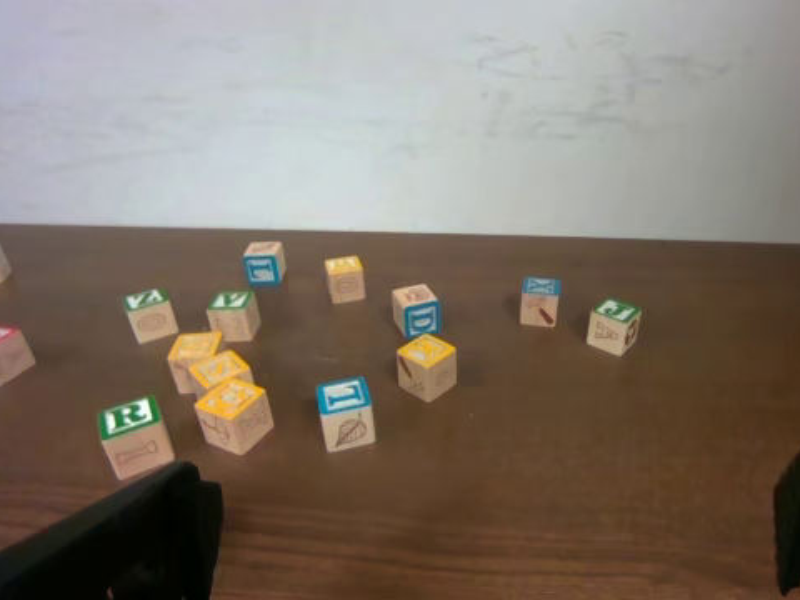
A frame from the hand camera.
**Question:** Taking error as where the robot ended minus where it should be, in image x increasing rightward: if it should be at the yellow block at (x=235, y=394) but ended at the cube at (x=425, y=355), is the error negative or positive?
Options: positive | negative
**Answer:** positive

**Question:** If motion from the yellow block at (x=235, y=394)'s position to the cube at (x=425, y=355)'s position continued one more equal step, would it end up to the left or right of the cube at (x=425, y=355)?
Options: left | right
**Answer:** right

